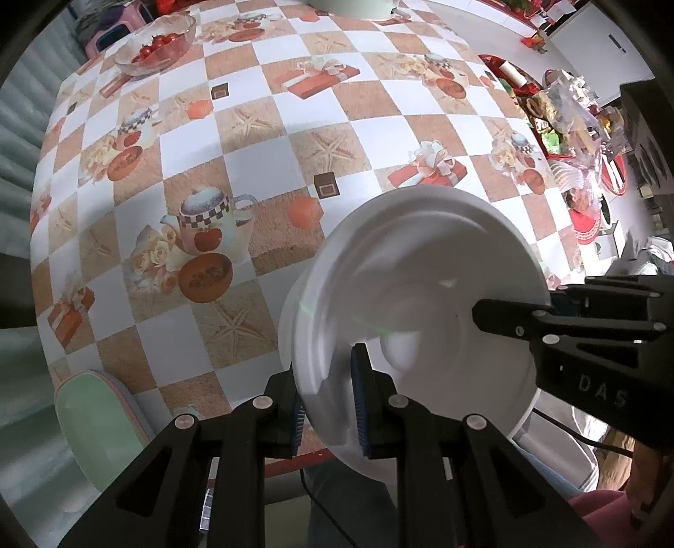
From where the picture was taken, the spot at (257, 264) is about 194 mm away.
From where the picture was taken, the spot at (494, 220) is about 94 mm away.
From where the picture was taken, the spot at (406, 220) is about 99 mm away.
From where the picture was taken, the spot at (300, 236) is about 200 mm away.
